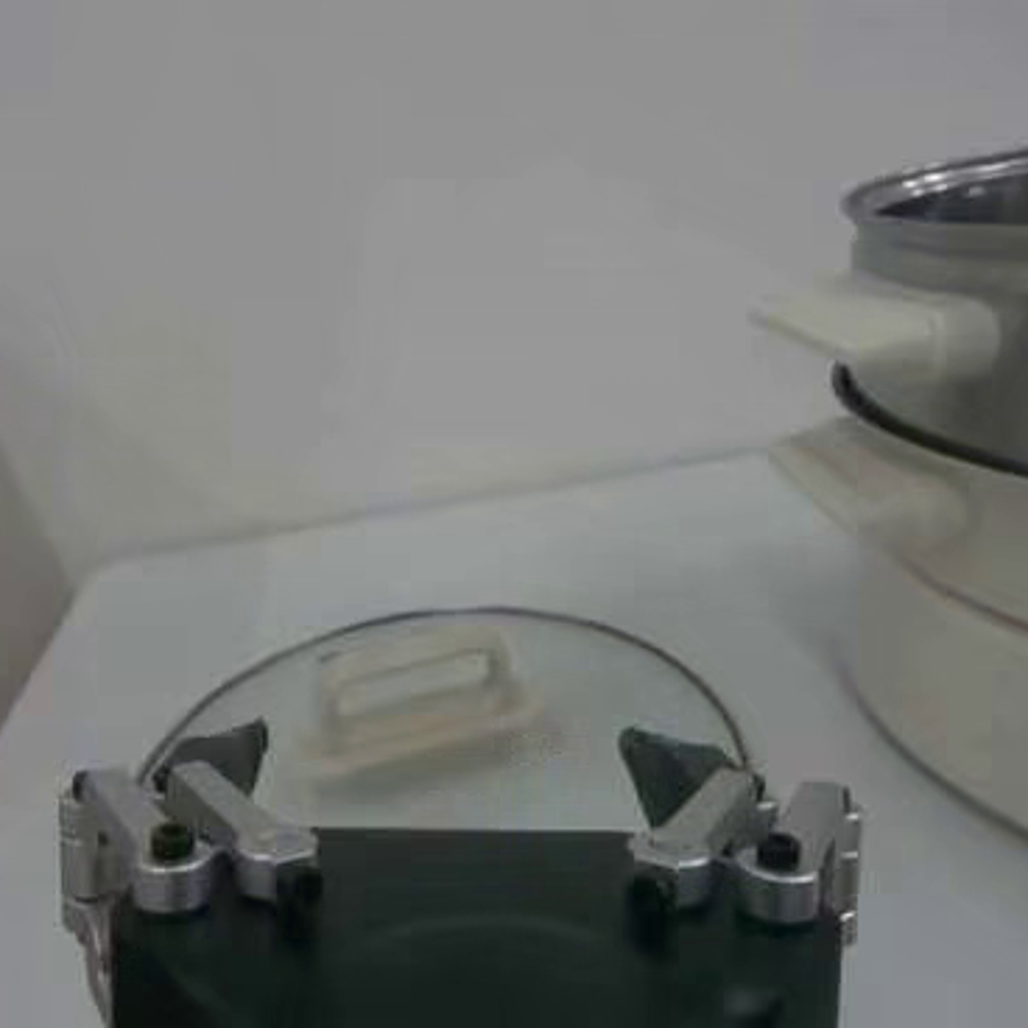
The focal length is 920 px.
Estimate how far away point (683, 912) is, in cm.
13.8
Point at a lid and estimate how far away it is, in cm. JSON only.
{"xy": [445, 716], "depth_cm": 40.6}
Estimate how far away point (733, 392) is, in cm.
67.2
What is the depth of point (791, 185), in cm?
61.2
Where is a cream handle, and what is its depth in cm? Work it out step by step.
Location: (903, 333)
Edges: (760, 304), (996, 351)
Size in the image = sqrt((996 - 760)**2 + (351 - 304)**2) = 241 px
True size ~ 8.2 cm
Distance = focal length * true size / size in the image = 920 * 8.2 / 241 = 31.3 cm
